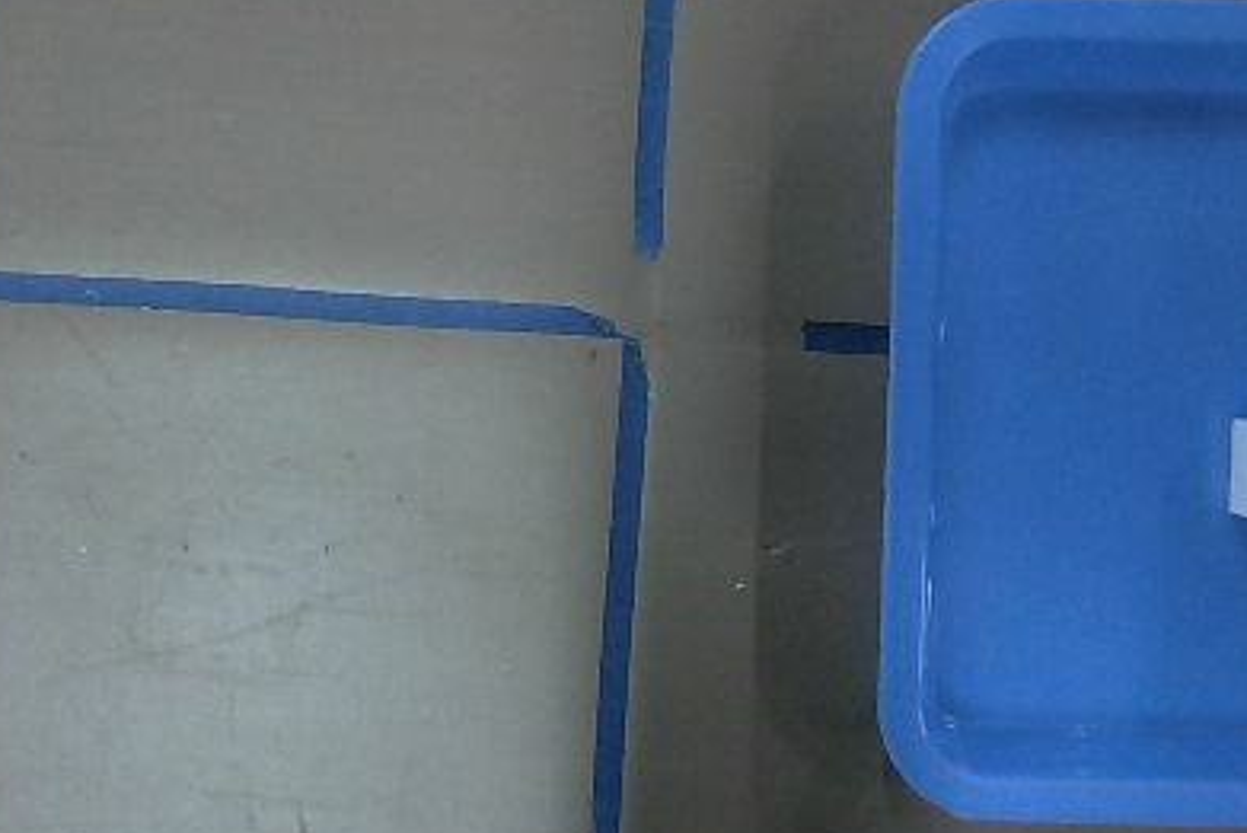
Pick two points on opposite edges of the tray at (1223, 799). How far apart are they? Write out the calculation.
Actual size ≈ 26.6 cm
Opposite edges: (1207, 824), (1224, 1)
Size in the image = √((1224 - 1207)² + (824 - 1)²) = 823 px
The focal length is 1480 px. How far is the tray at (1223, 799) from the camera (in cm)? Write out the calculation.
Distance = focal length · actual size / size in the image = 1480 · 26.6 / 823 = 47.8 cm
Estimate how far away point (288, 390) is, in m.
0.512
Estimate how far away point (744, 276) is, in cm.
50.8
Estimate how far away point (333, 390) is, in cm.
51.2
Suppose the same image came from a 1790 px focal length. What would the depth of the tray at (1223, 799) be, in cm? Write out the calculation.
Distance = focal length · actual size / size in the image = 1790 · 26.6 / 823 = 57.9 cm
